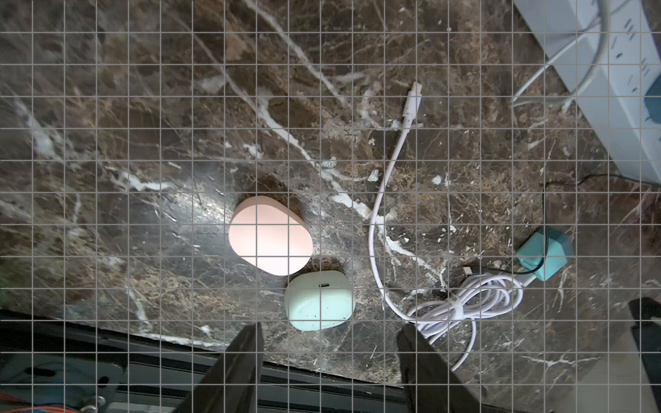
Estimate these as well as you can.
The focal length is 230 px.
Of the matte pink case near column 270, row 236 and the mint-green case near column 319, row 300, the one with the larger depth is the mint-green case.
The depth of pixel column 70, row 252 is 14.5 cm.
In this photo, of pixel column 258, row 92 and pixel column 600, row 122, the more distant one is pixel column 600, row 122.
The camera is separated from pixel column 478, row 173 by 21.7 cm.
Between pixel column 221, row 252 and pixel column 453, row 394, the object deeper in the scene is pixel column 221, row 252.
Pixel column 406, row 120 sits 17.2 cm from the camera.
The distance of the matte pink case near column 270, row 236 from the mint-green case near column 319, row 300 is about 6.4 cm.
